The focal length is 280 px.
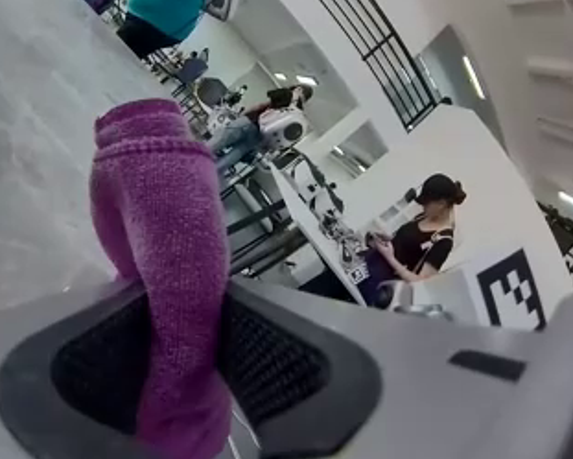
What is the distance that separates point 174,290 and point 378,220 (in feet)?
14.408

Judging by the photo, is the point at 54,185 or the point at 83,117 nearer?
the point at 54,185

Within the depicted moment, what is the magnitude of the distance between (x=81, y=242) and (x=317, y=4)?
16.282ft

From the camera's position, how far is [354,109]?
476.1 centimetres

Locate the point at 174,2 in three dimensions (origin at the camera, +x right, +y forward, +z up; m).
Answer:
(-0.499, 1.023, 1.150)

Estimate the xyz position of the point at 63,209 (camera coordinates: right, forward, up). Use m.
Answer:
(-0.137, 0.139, 0.005)

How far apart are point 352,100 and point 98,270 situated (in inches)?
210.05

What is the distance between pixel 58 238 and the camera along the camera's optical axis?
126 mm

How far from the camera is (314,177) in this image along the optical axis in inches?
161.64

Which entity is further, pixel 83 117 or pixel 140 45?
pixel 140 45

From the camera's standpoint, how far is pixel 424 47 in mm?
4587

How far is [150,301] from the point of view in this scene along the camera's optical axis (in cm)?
8.4

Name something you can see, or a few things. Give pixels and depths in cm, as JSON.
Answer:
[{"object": "purple cloth", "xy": [159, 198], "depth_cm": 7.5}]

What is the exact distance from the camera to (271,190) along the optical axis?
249.0cm

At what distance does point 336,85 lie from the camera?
489.5 centimetres

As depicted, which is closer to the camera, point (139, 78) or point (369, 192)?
point (139, 78)

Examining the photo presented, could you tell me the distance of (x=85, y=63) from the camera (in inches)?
10.45

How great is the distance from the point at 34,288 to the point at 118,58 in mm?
527
